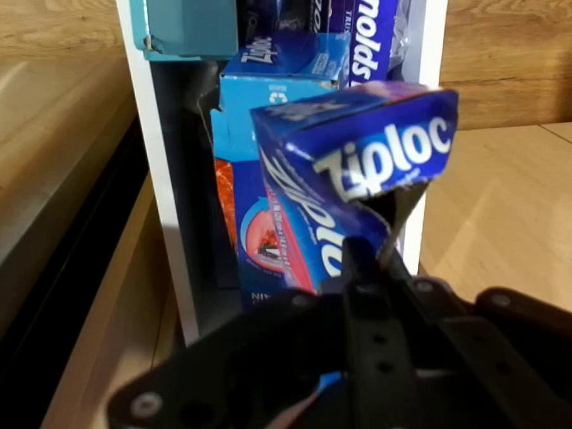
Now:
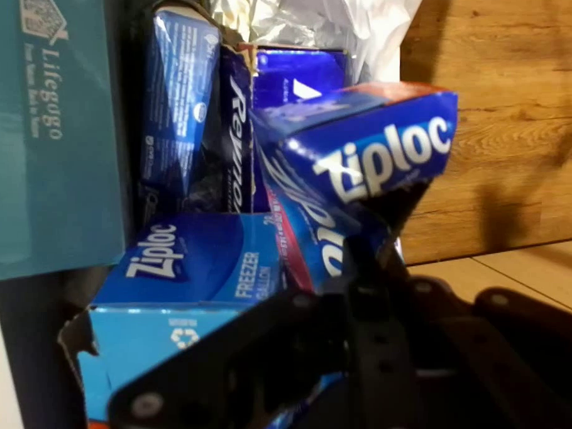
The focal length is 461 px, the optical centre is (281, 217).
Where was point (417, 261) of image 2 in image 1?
[483, 126]
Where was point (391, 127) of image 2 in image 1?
moved
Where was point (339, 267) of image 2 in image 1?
moved
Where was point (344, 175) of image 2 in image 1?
moved
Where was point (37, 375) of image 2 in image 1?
[175, 142]
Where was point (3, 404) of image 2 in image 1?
[158, 153]
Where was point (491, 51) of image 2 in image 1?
out of view
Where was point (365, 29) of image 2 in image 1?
out of view
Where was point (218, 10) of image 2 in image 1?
out of view
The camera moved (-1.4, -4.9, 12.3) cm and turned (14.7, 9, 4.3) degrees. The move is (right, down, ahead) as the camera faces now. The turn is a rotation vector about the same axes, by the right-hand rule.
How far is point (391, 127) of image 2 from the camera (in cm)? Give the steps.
In image 1: it moved, so can't triangulate
Estimated depth ≈ 13.7 cm
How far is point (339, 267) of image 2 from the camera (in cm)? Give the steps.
In image 1: it moved, so can't triangulate
Estimated depth ≈ 15.8 cm
